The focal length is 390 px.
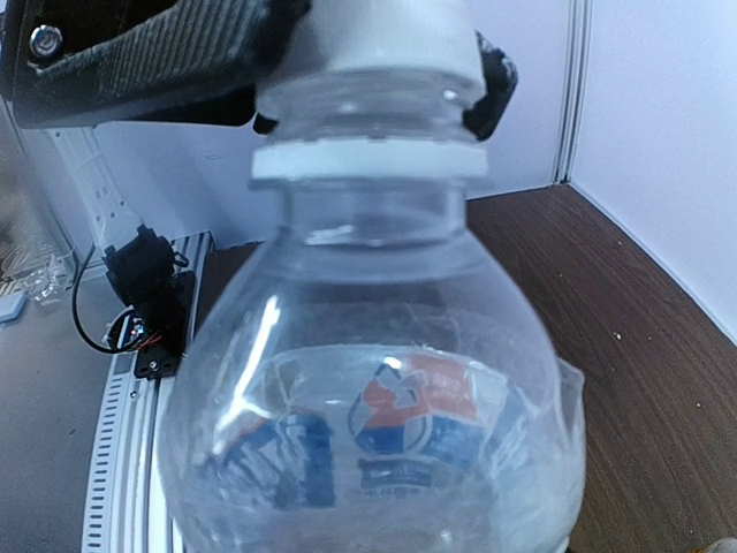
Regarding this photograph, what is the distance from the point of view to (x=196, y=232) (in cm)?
66.9

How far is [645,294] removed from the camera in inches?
18.32

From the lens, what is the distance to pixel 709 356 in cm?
36.9

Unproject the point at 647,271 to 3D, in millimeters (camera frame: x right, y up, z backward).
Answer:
(422, 4, -501)

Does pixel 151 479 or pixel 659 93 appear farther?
pixel 659 93

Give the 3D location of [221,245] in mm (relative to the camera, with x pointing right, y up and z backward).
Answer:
(-287, 53, -699)

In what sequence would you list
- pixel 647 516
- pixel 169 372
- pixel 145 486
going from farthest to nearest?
pixel 169 372 → pixel 145 486 → pixel 647 516

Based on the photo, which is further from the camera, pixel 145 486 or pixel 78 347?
pixel 78 347

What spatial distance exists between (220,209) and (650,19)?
2.598 feet

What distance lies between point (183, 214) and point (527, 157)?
0.666 meters

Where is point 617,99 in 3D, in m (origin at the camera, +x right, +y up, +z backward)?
(0.422, 0.302, -0.539)

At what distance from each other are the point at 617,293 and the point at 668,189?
0.203 m

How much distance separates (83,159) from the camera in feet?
1.087

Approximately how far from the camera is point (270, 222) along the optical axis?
0.693 meters

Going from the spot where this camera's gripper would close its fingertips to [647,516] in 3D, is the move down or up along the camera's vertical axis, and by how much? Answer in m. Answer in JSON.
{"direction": "down", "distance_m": 0.173}

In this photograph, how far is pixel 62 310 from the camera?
534 mm

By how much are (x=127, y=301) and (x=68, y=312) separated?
0.809 feet

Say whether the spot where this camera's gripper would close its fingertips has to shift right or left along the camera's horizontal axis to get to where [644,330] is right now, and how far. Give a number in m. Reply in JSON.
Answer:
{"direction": "right", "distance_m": 0.348}

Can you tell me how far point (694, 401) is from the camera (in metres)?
0.330

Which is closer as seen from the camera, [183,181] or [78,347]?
[78,347]

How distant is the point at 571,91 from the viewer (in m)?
0.626

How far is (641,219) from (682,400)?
13.55 inches

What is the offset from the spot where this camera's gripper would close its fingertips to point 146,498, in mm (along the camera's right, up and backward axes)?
(-236, -177, -218)

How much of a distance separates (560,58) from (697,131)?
0.993ft

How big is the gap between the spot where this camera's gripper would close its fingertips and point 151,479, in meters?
0.370

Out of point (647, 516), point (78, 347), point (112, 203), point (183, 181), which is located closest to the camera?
point (647, 516)

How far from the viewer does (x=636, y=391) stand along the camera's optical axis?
1.174 feet
